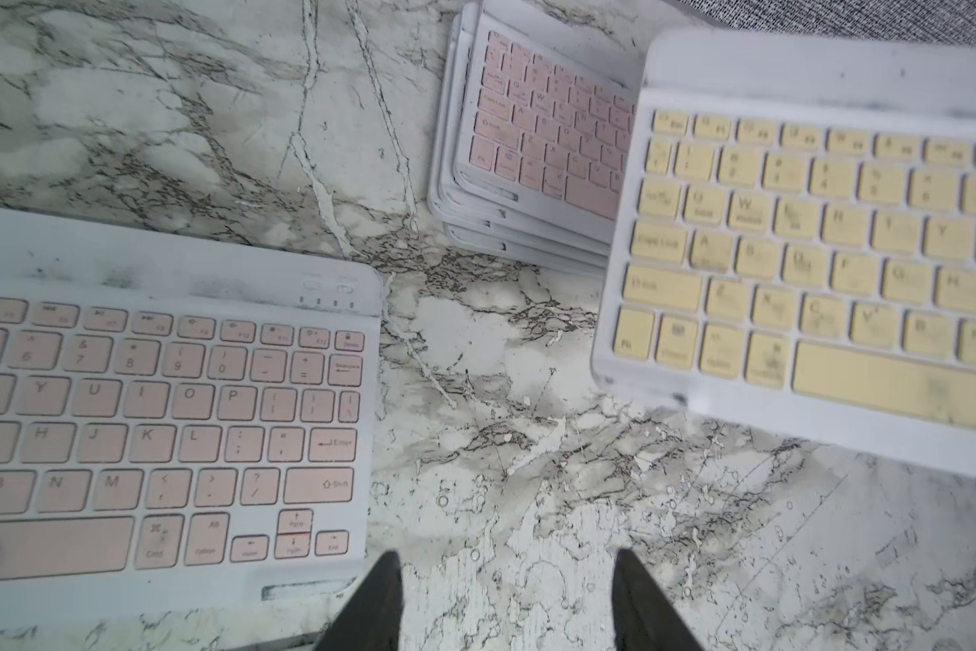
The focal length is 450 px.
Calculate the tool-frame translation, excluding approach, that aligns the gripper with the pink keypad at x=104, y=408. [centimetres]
Left by 16.1 cm, down by 2.5 cm.
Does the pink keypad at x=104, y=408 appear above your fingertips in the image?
Yes.
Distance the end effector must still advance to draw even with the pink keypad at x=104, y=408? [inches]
3.3 in.
